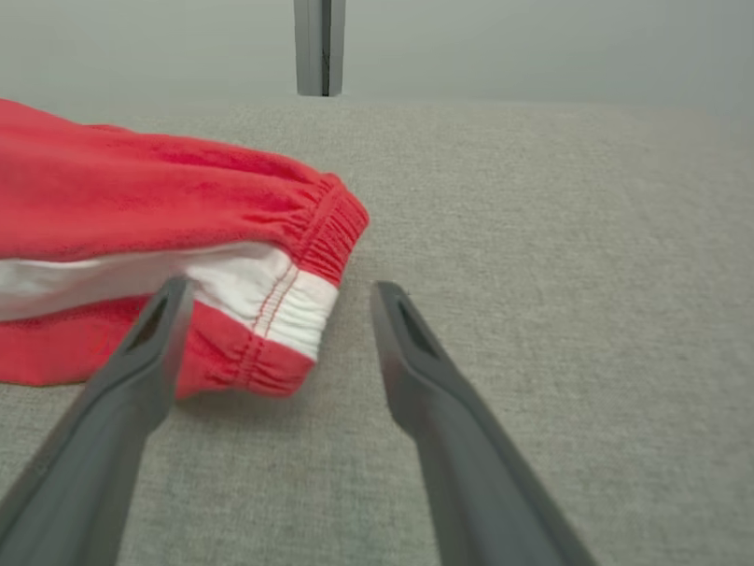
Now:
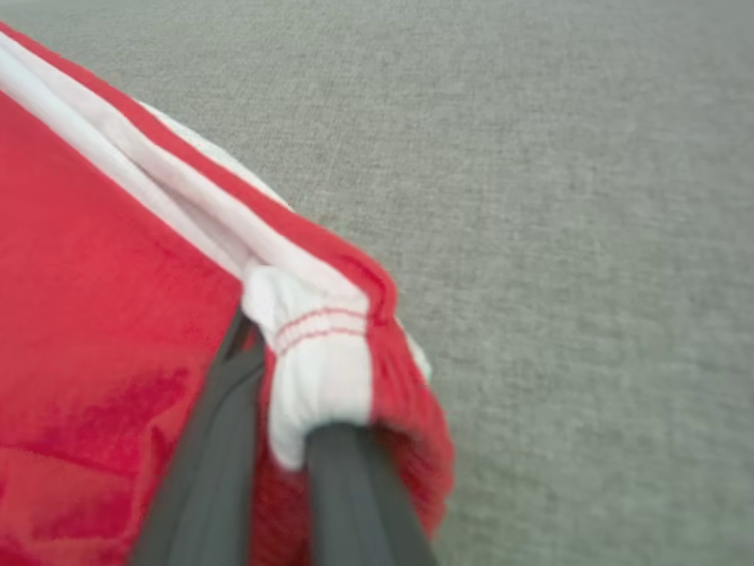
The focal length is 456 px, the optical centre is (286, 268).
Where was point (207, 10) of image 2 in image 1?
[127, 113]
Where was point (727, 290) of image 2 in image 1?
[375, 233]
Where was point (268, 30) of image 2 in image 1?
[168, 126]
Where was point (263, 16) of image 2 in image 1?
[165, 118]
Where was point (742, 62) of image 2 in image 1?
[414, 146]
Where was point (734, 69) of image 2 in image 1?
[409, 149]
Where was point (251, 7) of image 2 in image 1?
[157, 113]
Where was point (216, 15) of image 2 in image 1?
[134, 116]
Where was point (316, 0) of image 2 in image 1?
[199, 111]
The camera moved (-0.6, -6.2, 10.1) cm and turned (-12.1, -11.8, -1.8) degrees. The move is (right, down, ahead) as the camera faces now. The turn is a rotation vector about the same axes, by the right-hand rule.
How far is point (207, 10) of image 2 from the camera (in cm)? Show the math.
Match in image 1: (127, 113)
Lens distortion: small
Corrected for the turn = (127, 113) rotated by (12.1, 11.8, 1.8) degrees = (223, 3)
Disparity in x = 223 − 207 = 16 px
Pixels from centre = 223 − 286 = -63 px
Depth = (focal length × move right − pixels from centre × move ahead) ÷ disparity = (456 × (-0.6) − (-63) × 10.1) ÷ 16 = (-273.6 − (-636.3)) ÷ 16 = 362.7 ÷ 16 = 22.7 cm
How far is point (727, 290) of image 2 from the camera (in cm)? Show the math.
Match in image 1: (375, 233)
Lens distortion: too large to triangulate
Depth ≈ 9.0 cm
